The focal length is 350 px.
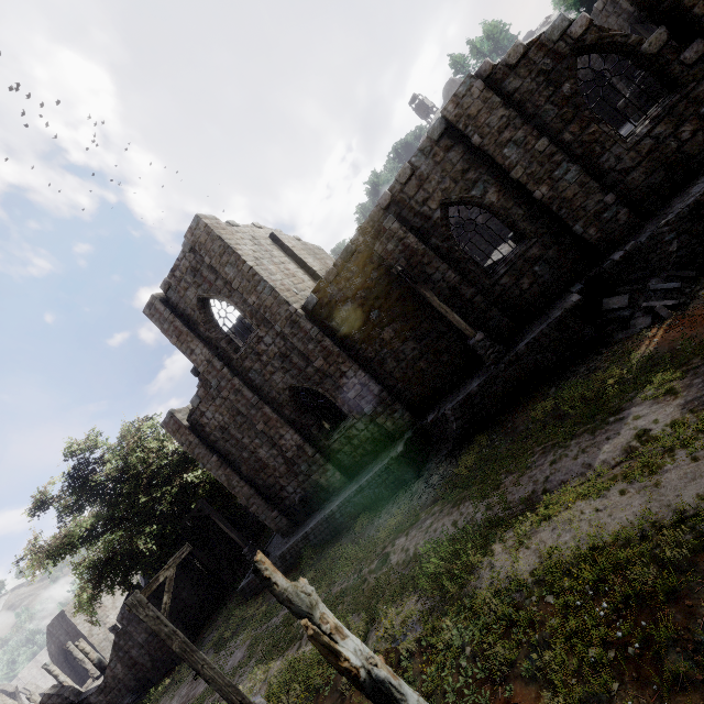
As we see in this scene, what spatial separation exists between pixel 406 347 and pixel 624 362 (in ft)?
23.6

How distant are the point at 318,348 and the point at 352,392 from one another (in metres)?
2.39

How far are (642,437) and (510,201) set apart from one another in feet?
27.7

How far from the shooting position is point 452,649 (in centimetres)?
627

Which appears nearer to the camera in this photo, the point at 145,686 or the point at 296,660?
the point at 296,660

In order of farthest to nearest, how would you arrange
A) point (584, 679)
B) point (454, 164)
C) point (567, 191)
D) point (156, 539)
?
point (156, 539), point (454, 164), point (567, 191), point (584, 679)

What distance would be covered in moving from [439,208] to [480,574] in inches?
434

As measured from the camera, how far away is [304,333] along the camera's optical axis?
15.1 m

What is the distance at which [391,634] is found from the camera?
788 centimetres

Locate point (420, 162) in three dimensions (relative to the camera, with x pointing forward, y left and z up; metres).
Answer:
(12.27, -2.40, 6.61)

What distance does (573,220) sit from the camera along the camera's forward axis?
1117 cm

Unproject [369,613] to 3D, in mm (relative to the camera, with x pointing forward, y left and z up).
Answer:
(8734, -423, -6483)

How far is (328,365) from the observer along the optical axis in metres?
15.2

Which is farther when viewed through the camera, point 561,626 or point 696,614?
point 561,626

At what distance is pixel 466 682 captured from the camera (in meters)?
5.65

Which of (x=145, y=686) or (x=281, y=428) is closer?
(x=281, y=428)

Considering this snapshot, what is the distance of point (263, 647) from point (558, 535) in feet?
38.6

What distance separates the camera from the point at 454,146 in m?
11.8

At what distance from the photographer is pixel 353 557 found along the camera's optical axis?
12.0m

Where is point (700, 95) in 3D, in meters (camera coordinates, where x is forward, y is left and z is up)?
(9.80, -9.70, 7.15)

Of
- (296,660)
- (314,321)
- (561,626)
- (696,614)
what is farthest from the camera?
(314,321)

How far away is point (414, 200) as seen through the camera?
499 inches

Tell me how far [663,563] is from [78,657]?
44.4 meters
